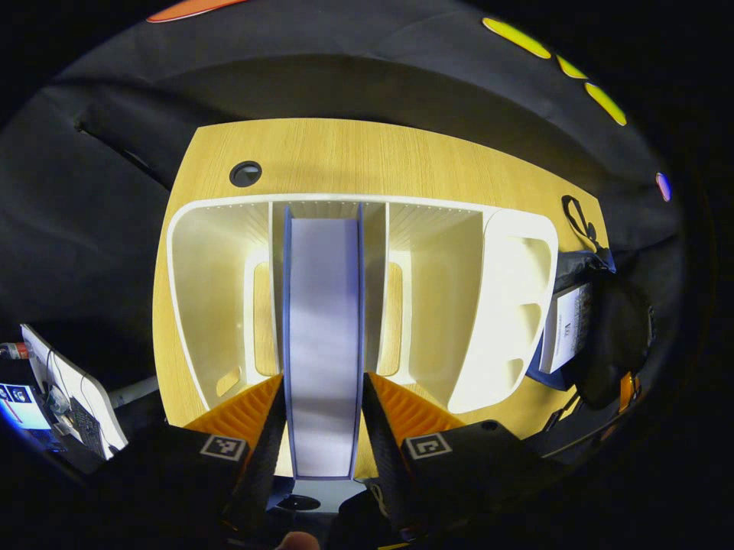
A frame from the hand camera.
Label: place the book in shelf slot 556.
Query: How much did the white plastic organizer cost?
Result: The photo can't show what the organizer cost.
Query: Where along the depth axis is the white plastic bookshelf at pixel [514, 305], counting from the camera (inches)?
Result: about 7.9 inches
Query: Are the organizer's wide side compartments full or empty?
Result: Empty
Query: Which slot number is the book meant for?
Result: Slot 556
Query: What is the depth value of the wooden table at pixel [338, 153] (inches)?
Result: about 13.9 inches
Query: Find the distance between the slim blue-edged white book at pixel [324, 344] and the camera. (Unit: inches)
Result: about 4.9 inches
Query: I'd like to know the distance between the slim blue-edged white book at pixel [324, 344] and the wooden table at pixel [338, 153]. (Unit: inches)
Result: about 14.0 inches
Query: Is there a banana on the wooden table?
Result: No, there is no banana on the wooden table.
